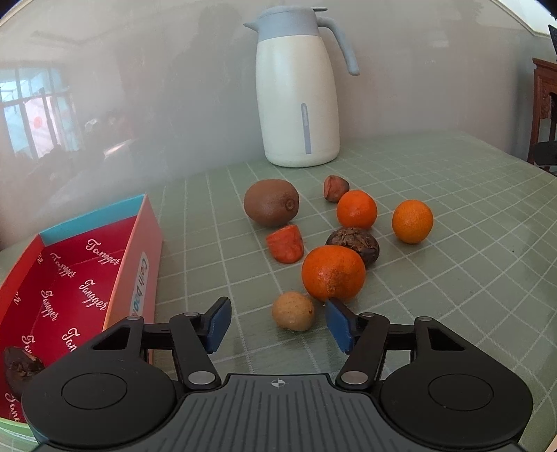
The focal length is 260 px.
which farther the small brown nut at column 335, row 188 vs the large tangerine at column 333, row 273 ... the small brown nut
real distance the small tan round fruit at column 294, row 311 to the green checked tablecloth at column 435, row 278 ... 11.7 cm
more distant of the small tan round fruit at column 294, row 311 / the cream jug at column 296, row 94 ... the cream jug
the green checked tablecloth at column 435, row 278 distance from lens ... 17.5 cm
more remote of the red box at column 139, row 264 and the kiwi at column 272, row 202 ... the kiwi
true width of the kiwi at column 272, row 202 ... 5.5 cm
